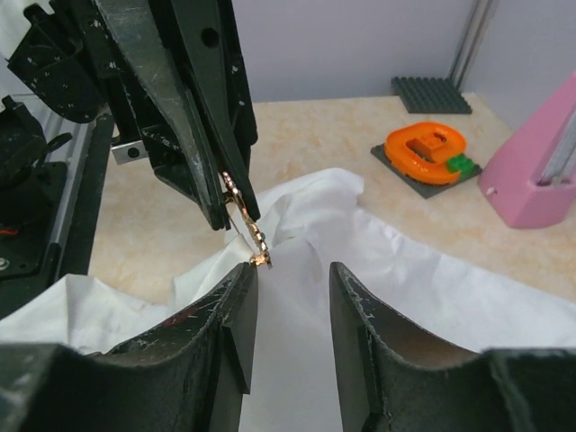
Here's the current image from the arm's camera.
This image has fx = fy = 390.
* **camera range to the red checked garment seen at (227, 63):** Not in the image.
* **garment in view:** YES.
